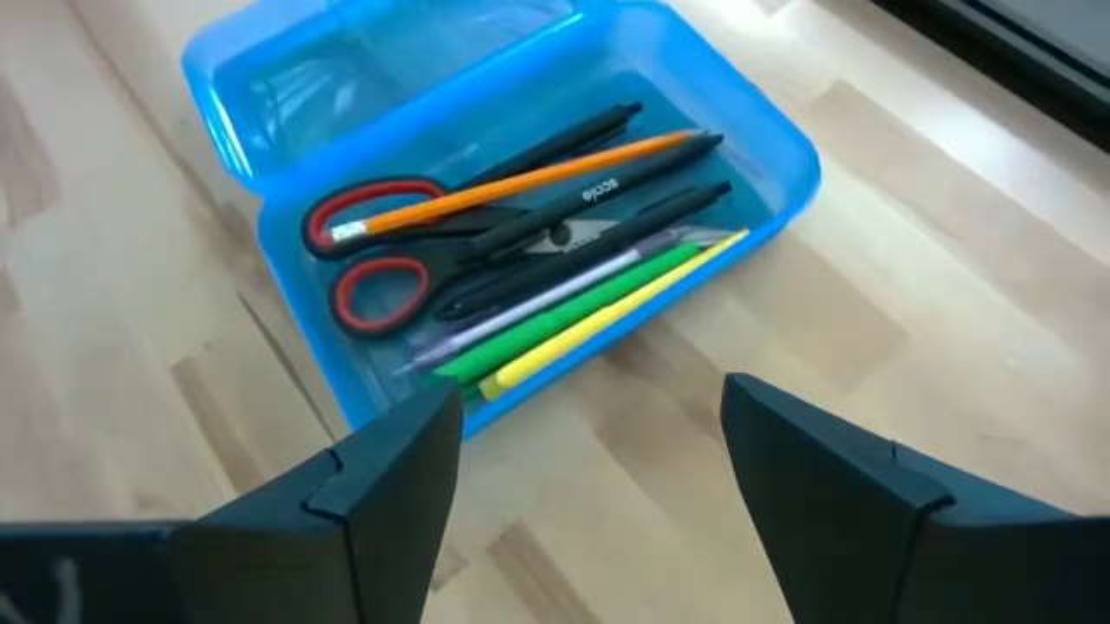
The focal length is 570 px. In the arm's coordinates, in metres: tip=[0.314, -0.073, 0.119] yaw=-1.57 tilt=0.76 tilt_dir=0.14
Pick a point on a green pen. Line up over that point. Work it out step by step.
Green pen: pixel (522, 337)
Spot straight below the gripper: (618, 478)
Offset right in the picture ~ -0.037 m
Offset up in the picture ~ 0.056 m
Picture right, in the arm's axes = (cos(yaw), sin(yaw)) = (cos(-1.57), sin(-1.57)) = (0.001, -1.000)
Picture up, in the arm's axes = (-sin(yaw), cos(yaw)) = (1.000, 0.001)
Move = offset right * picture right + offset up * picture up = -0.037 * (0.001, -1.000) + 0.056 * (1.000, 0.001) = (0.056, 0.037) m
Goal = tip + move = (0.314, -0.073) + (0.056, 0.037) = (0.370, -0.036) m
Length of the move = sqrt(0.056**2 + 0.037**2) = 0.067 m
Already lined up (within 0.02 m)? 0.067 >= 0.02, so no
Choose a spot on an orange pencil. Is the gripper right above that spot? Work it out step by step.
Orange pencil: pixel (425, 210)
Spot straight below the gripper: (618, 478)
Offset right in the picture ~ -0.078 m
Offset up in the picture ~ 0.109 m
Picture right, in the arm's axes = (cos(yaw), sin(yaw)) = (cos(-1.57), sin(-1.57)) = (0.001, -1.000)
Picture up, in the arm's axes = (-sin(yaw), cos(yaw)) = (1.000, 0.001)
Move = offset right * picture right + offset up * picture up = -0.078 * (0.001, -1.000) + 0.109 * (1.000, 0.001) = (0.109, 0.078) m
Goal = tip + move = (0.314, -0.073) + (0.109, 0.078) = (0.423, 0.005) m
Length of the move = sqrt(0.109**2 + 0.078**2) = 0.134 m
Lined up (within 0.02 m)? 0.134 >= 0.02, so no
